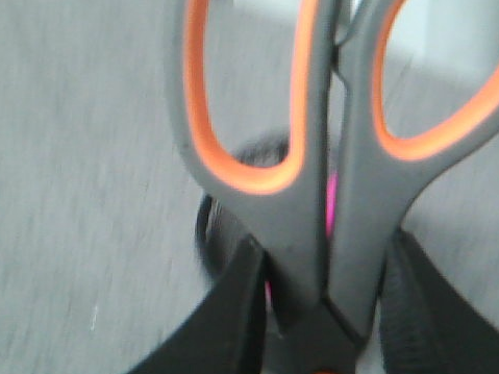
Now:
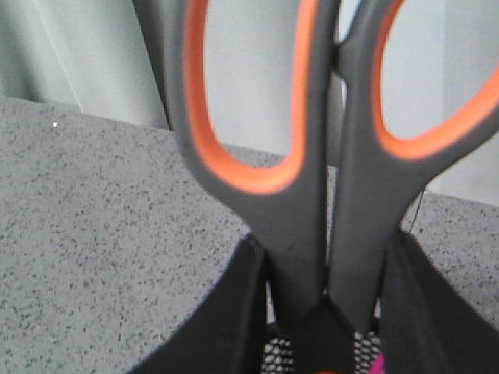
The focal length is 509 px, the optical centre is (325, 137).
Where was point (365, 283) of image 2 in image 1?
moved
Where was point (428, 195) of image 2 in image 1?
[414, 63]
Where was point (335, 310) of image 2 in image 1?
moved
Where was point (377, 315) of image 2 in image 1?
moved
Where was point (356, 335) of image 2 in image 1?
moved
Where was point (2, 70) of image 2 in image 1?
out of view
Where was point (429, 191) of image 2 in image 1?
[416, 60]
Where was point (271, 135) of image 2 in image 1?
[290, 3]
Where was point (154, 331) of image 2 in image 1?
hidden
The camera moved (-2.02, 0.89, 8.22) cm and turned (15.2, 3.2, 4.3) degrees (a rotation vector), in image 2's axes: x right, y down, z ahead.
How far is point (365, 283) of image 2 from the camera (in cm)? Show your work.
Same point in image 1: it moved, so can't triangulate
Depth ≈ 12.1 cm
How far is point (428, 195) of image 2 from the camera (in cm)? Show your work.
Same point in image 1: (414, 63)
Lens distortion: small
Corrected for the turn = (414, 63) rotated by (-15.2, -3.2, -4.3) degrees = (384, 193)
Disparity in x = 384 − 428 = -44 px
Pixels from centre = 384 − 325 = 59 px
Depth = (focal length × move right − pixels from centre × move ahead) / disparity = (509 × (-2.02) − 59 × 8.22) / (-44) = (-1028.18 − 484.98) / (-44) = -1513.16 / (-44) = 34.4 cm
